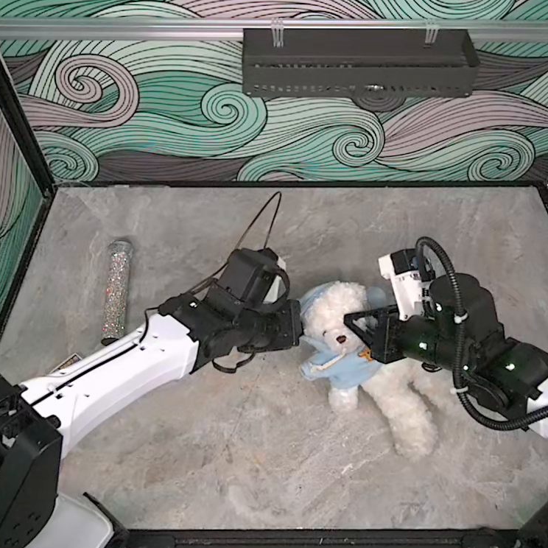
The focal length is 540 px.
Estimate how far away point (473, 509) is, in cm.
80.2
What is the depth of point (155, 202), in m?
1.209
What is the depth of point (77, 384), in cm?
48.0
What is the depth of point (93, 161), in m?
1.234
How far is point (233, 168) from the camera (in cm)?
123.5
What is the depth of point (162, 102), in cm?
112.6
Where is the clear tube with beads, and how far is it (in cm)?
(118, 252), 105.5 cm
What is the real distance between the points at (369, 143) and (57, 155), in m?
0.706
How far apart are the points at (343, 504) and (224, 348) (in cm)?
36.4
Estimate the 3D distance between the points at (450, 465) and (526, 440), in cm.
13.7
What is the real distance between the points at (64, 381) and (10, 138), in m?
0.810
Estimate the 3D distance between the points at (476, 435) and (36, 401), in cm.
69.8
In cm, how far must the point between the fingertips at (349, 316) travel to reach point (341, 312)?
2.0
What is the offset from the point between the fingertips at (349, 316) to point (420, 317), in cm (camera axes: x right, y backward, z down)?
8.1, 9.1, -1.3
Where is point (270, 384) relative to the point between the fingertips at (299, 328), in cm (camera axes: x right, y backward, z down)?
-4.6, -8.6, 11.3
